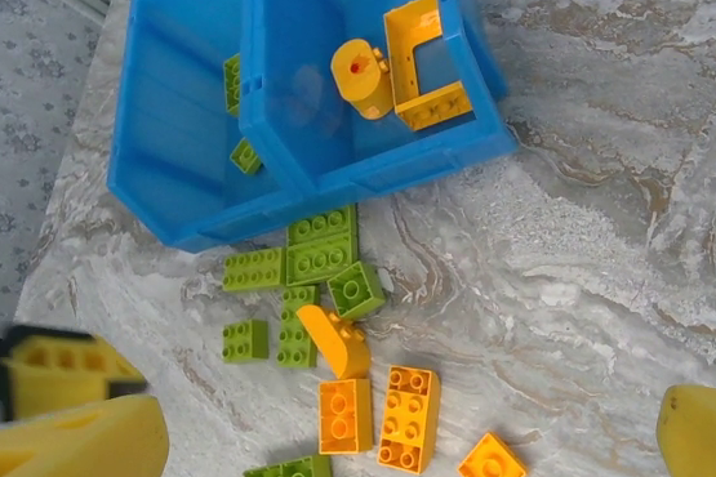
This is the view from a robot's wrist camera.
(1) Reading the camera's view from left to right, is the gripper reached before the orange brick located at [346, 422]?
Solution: No
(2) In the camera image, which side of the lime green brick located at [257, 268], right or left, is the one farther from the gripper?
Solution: Left
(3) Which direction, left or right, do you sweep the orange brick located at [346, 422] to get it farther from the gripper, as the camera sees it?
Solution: Left
